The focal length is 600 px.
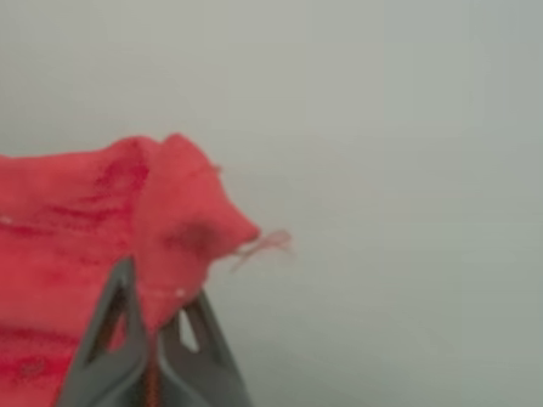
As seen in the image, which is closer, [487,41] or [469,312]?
[487,41]

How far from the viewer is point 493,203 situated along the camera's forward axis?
1.118 ft

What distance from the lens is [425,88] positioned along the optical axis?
31.9 cm

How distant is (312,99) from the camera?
1.101ft

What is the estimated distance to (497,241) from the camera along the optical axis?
1.151ft

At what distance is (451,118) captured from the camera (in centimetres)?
32.4

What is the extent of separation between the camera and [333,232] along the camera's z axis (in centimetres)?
37.4

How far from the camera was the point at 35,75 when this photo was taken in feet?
1.210

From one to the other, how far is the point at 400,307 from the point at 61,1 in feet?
0.909

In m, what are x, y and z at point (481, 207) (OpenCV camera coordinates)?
(0.109, 0.002, 0.344)

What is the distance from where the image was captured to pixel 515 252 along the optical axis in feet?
1.154

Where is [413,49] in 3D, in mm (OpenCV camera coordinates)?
(66, -74, 311)

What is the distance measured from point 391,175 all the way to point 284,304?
0.389 ft

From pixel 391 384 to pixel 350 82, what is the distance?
0.212 meters

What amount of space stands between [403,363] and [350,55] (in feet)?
0.678

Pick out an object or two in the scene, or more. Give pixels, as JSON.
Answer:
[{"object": "garment", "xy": [151, 198]}]
